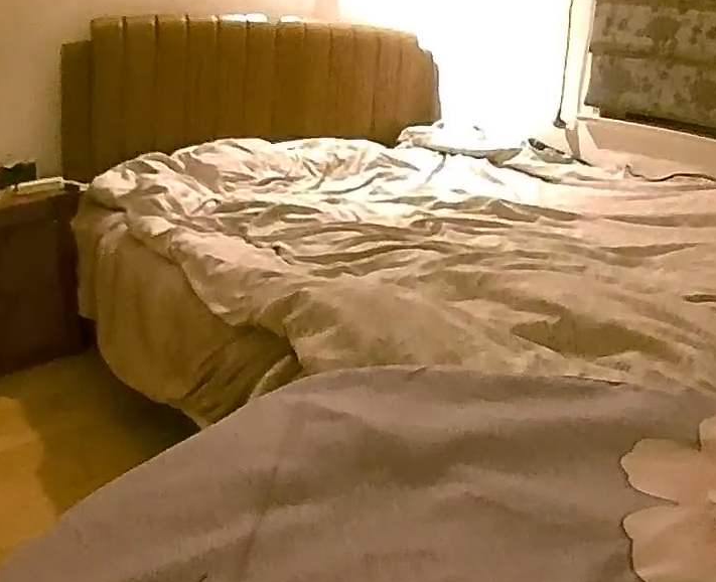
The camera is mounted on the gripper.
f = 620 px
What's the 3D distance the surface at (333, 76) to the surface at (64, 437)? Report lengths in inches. 69 in
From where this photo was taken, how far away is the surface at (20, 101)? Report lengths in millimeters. 1879 mm
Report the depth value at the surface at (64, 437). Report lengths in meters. 1.37 m
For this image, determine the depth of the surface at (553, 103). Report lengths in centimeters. 229 cm
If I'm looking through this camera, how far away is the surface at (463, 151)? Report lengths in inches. 94 in
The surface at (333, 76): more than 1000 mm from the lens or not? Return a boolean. true
